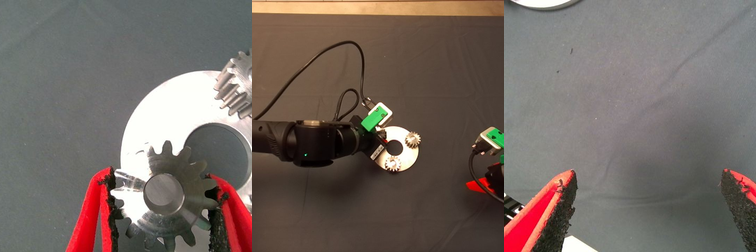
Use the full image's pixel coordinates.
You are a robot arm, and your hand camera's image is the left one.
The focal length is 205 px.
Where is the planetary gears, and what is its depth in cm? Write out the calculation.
Position in the image: (167, 197)
Opposite edges: (147, 145), (181, 236)
Apparent size = sqrt((181 - 147)**2 + (236 - 145)**2) = 97 px
Physical size ~ 3.6 cm
Depth = focal length * physical size / apparent size = 205 * 3.6 / 97 = 7.6 cm
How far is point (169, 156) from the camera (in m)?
0.080
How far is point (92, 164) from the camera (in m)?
0.146
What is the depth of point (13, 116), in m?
0.155
